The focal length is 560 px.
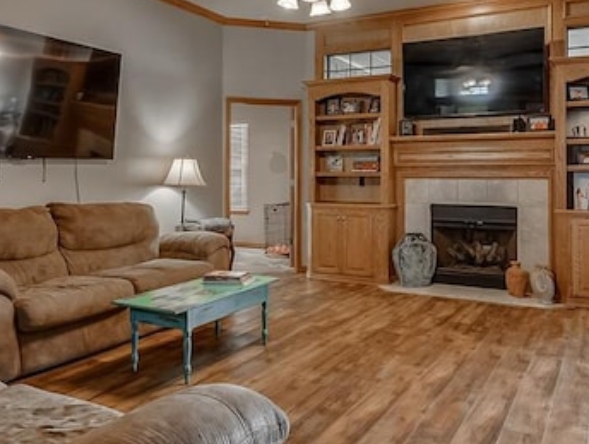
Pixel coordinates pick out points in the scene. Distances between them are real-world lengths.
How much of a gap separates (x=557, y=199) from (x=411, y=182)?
1.44 meters

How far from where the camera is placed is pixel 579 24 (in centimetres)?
501

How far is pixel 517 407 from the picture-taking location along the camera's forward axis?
2.88 meters

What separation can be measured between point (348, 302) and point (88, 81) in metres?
2.98

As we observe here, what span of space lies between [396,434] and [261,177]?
284 inches

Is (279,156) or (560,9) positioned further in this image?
(279,156)

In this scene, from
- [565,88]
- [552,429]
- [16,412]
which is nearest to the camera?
[16,412]

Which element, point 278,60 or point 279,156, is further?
point 279,156

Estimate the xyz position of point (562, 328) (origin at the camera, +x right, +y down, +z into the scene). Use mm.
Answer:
(2044, 792, 4295)

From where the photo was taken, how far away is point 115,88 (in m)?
4.82

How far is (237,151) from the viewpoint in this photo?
959 cm

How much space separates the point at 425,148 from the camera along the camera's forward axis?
573cm

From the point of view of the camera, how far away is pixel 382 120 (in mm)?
5898

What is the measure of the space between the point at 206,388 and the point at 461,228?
4.90 m

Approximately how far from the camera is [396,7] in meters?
5.67

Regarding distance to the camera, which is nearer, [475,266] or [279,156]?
[475,266]

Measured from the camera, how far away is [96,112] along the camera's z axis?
471 cm

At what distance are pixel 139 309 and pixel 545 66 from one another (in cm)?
428

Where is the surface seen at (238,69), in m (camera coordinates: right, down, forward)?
(-0.65, -1.81, 6.43)

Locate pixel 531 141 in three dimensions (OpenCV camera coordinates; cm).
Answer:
(227, -78, 519)

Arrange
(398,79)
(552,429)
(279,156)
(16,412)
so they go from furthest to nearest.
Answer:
(279,156) → (398,79) → (552,429) → (16,412)

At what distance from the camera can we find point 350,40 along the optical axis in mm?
6237

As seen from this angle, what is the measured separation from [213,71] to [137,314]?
12.1ft
